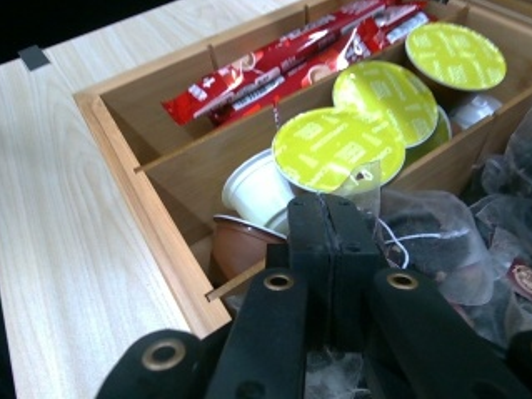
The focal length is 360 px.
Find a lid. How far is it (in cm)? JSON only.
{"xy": [454, 55], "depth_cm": 18.4}
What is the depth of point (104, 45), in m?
0.373
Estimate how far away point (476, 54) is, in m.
0.187
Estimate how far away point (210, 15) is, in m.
0.394
